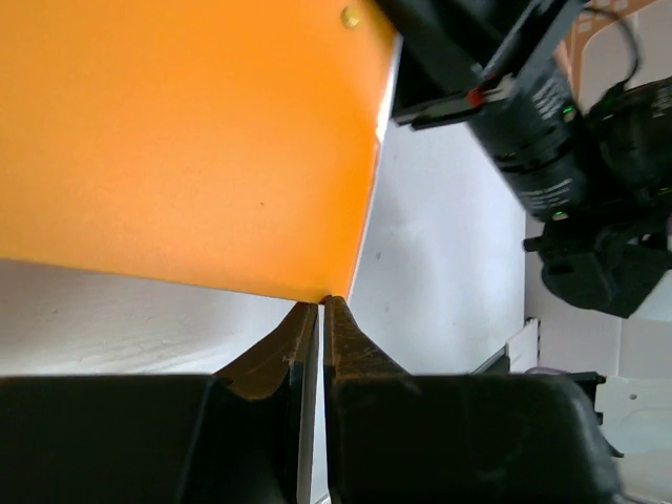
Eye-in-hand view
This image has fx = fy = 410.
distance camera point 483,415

1.2 in.

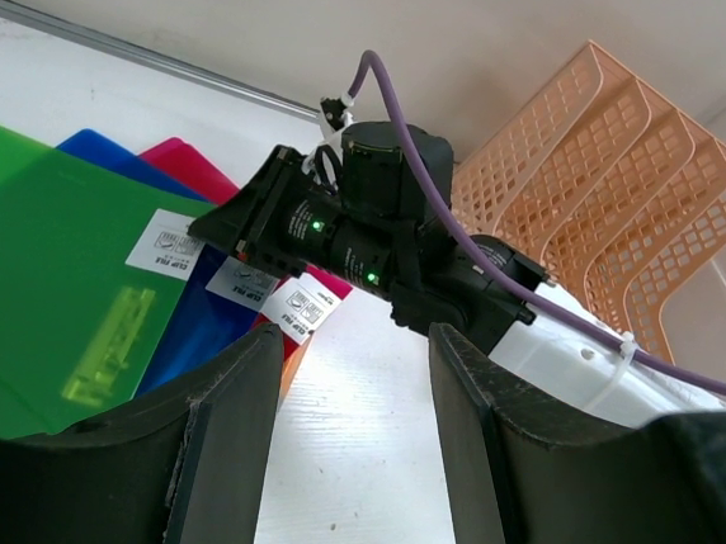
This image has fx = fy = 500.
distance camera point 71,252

15.2 in.

